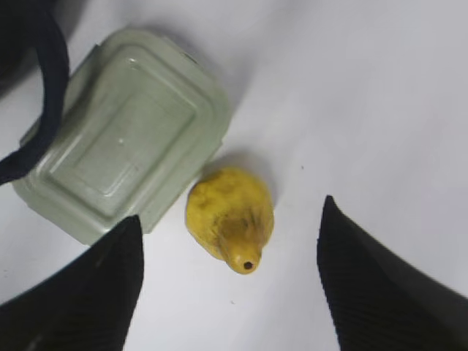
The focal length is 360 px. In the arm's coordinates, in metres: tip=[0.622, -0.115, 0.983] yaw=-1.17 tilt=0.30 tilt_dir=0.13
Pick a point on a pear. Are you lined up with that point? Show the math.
Pear: at (232, 217)
Going straight down, the gripper lands at: (209, 161)
Gap right in the image ≈ 0.013 m
Gap up in the image ≈ -0.029 m
Image right, in the arm's axes = (cos(yaw), sin(yaw)) = (cos(-1.17), sin(-1.17)) = (0.390, -0.921)
Image up, in the arm's axes = (-sin(yaw), cos(yaw)) = (0.921, 0.390)
Move = gap right × image right + gap up × image up = 0.013 × (0.390, -0.921) + (-0.029) × (0.921, 0.390) = (-0.022, -0.023) m
New position = tip + move = (0.622, -0.115) + (-0.022, -0.023) = (0.600, -0.138) m
Length of the move = √((-0.022)² + (-0.023)²) = 0.032 m
Lined up (within 0.02 m)? 0.032 ≥ 0.02, so no
